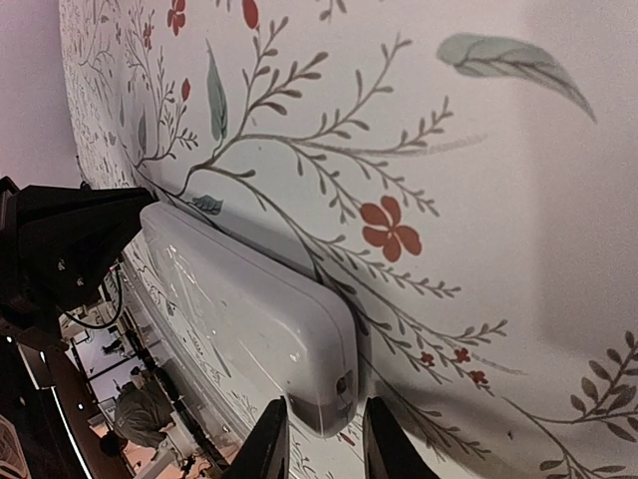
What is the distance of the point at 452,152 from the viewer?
0.051 metres

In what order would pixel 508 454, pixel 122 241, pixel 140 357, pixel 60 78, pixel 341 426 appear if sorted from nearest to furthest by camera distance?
pixel 508 454 < pixel 341 426 < pixel 122 241 < pixel 60 78 < pixel 140 357

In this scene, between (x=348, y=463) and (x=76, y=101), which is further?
(x=76, y=101)

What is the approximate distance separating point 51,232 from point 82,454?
200.41 inches

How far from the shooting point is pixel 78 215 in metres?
0.147

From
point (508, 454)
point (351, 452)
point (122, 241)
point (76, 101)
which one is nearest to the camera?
point (508, 454)

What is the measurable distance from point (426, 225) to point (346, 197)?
0.019 metres

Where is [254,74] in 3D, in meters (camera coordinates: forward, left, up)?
(0.079, 0.017, 0.042)

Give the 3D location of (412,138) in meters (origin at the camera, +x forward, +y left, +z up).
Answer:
(0.056, -0.016, 0.017)

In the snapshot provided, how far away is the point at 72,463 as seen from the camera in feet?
10.096

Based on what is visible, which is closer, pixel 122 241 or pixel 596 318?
pixel 596 318

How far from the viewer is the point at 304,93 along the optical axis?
0.228ft

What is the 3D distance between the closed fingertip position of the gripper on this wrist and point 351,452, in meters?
0.052

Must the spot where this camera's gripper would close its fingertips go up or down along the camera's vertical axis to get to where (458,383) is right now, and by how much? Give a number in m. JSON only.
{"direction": "up", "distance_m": 0.020}

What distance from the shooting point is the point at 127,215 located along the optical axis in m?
0.168

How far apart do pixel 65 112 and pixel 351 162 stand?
705mm

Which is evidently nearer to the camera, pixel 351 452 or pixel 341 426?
pixel 341 426

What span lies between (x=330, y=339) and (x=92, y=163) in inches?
17.86

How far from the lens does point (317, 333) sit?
77 millimetres

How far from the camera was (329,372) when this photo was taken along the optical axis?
0.080 metres

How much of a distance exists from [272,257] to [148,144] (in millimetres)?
111

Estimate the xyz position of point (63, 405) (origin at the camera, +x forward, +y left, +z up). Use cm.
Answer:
(326.4, 345.2, -224.4)

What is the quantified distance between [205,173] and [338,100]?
0.236 feet

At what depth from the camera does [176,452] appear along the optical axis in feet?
2.834

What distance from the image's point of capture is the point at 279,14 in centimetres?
6.5

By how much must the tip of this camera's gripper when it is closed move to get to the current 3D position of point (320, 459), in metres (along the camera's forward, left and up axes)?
(0.066, 0.001, -0.068)

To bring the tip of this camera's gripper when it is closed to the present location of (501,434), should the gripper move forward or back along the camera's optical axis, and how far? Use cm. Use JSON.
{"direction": "back", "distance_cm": 3.0}
